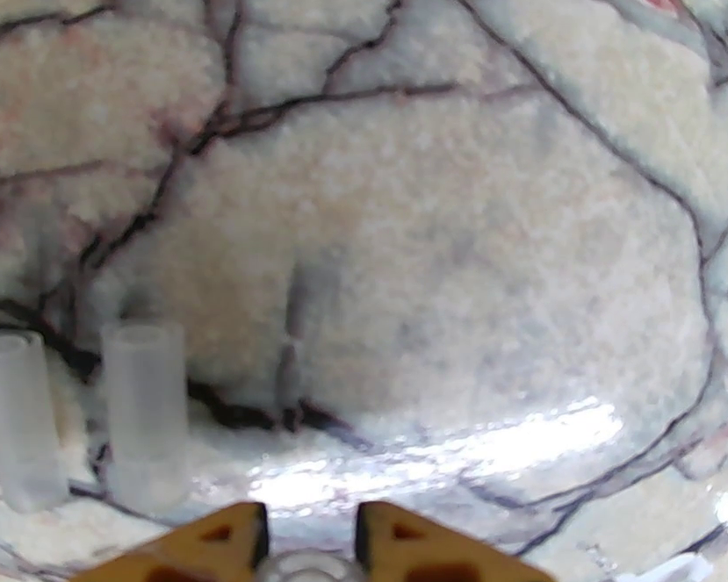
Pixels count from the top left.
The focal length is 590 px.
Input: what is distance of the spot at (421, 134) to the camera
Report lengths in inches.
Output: 4.1in
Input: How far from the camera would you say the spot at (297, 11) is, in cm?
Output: 9.5cm
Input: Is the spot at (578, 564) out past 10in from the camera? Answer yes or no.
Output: no
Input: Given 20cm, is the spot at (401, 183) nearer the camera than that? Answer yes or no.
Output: yes
